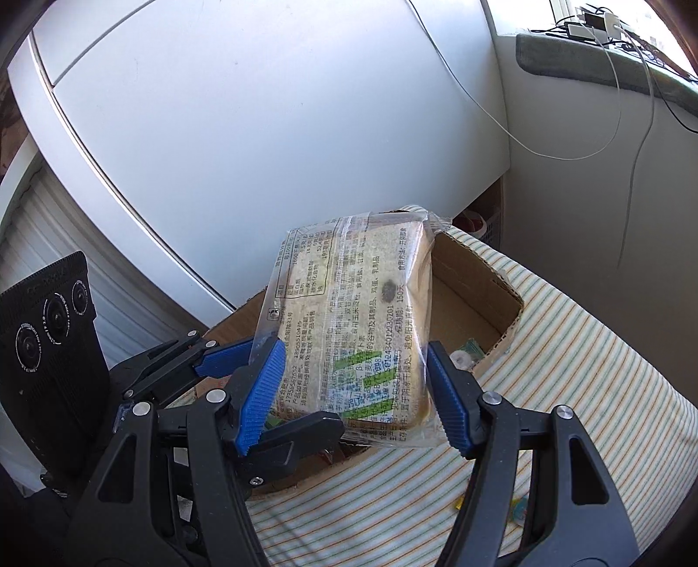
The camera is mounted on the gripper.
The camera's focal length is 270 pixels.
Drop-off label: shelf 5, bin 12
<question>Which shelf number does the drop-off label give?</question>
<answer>The label gives shelf 5.</answer>
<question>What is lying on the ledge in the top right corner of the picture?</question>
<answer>Some cables and plugs are lying there.</answer>
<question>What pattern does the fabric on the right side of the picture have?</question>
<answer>It has thin coloured stripes on a pale background.</answer>
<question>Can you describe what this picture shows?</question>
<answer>A black gripper with blue pads holds a clear plastic package of pale food over an open cardboard box on a striped cloth.</answer>
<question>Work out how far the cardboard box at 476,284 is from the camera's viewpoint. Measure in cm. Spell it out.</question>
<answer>twenty centimetres</answer>
